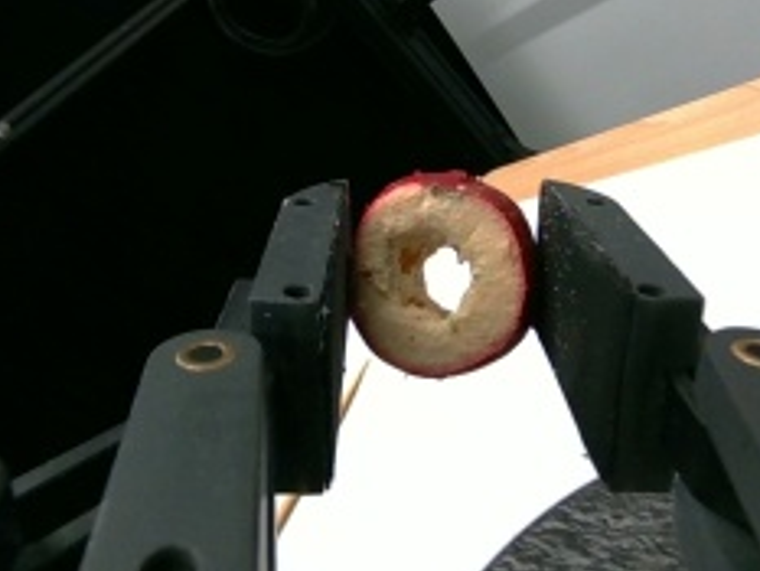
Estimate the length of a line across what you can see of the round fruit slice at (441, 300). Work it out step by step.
Real size: about 3.1 cm
Edges: (437, 377), (449, 172)
Size in pixels = sqrt((449 - 437)^2 + (377 - 172)^2) = 205 px
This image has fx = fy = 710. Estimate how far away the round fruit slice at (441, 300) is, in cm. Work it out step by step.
Distance = focal length * real size / size in pixels = 710 * 3.1 / 205 = 10.7 cm
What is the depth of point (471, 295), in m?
0.106
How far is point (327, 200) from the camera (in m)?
0.108
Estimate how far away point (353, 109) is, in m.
1.660
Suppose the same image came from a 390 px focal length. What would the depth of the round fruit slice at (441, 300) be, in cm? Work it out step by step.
Distance = focal length * real size / size in pixels = 390 * 3.1 / 205 = 5.9 cm
